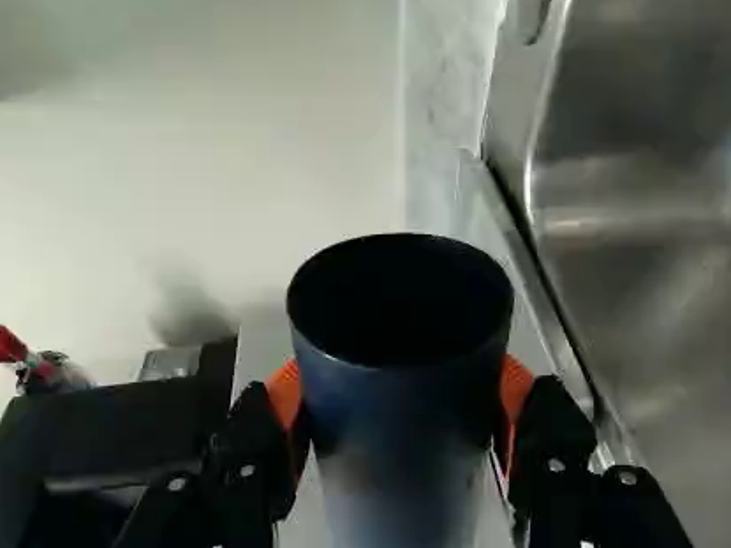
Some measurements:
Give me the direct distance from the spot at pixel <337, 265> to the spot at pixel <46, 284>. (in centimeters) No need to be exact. It's about 68 centimetres.
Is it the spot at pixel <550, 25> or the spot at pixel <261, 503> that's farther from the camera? The more distant is the spot at pixel <550, 25>.
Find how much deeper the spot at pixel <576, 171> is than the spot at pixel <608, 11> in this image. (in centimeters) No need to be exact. Close to 8 centimetres.
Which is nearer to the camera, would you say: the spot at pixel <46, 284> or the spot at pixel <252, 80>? The spot at pixel <252, 80> is the nearer one.
